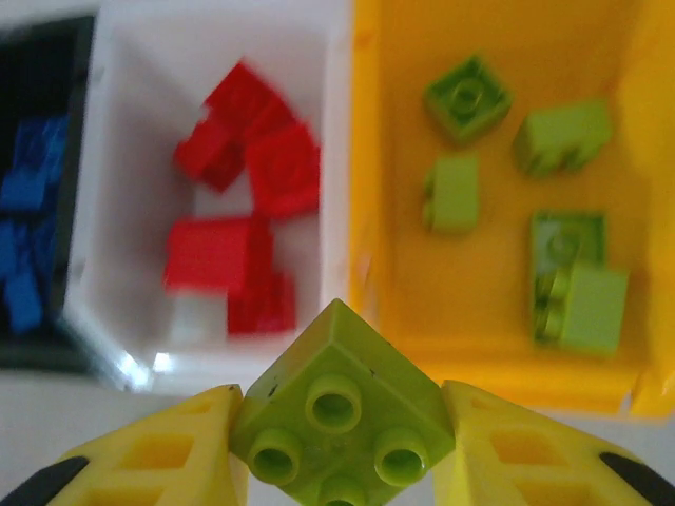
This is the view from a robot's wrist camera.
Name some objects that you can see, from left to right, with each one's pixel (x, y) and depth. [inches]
1. blue toy brick: [19, 191]; 9.5 in
2. blue toy brick: [23, 304]; 9.2 in
3. blue toy brick: [39, 142]; 10.0 in
4. black plastic bin: [44, 66]; 8.8 in
5. white plastic bin: [154, 65]; 8.3 in
6. red toy brick: [212, 156]; 8.6 in
7. red toy brick: [233, 256]; 7.2 in
8. red toy brick: [243, 96]; 8.2 in
9. red toy brick: [272, 308]; 8.2 in
10. red toy brick: [283, 166]; 7.3 in
11. yellow plastic bin: [458, 308]; 8.3 in

